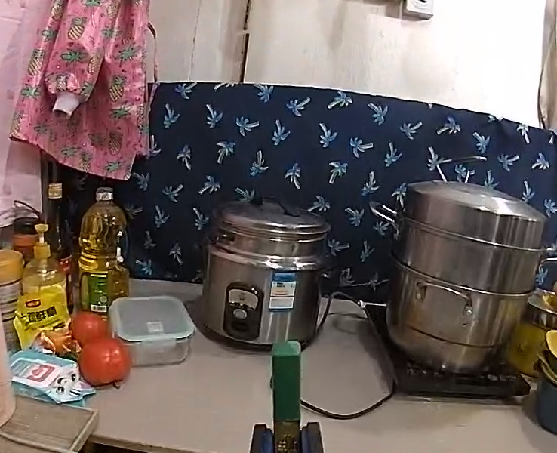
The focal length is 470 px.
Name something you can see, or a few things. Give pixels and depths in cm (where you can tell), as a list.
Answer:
- rice cooker (266, 288): 83.2 cm
- steamer pot (465, 296): 72.5 cm
- green chopstick (285, 399)
- back worktop (435, 429): 66.9 cm

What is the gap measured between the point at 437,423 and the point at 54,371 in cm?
62.9

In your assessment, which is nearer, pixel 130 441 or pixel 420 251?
pixel 130 441

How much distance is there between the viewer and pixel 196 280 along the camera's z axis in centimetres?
119.4

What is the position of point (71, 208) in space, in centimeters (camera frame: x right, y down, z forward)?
(-52.3, -6.2, 110.1)

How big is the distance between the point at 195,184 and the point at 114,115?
0.858 feet

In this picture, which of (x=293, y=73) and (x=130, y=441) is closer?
(x=130, y=441)

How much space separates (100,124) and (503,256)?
872 mm

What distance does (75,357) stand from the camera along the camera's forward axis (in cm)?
69.3

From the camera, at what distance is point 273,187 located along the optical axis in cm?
109.8

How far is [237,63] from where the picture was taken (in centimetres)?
114.4

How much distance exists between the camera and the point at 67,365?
0.659 meters

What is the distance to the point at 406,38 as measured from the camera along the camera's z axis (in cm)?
111.7

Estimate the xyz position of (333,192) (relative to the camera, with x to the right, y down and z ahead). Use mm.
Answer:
(129, -81, 1090)

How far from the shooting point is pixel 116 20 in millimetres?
902

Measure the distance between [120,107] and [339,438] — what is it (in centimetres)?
79.5

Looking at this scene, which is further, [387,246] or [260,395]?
[387,246]

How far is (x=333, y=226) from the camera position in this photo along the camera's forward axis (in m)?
1.122
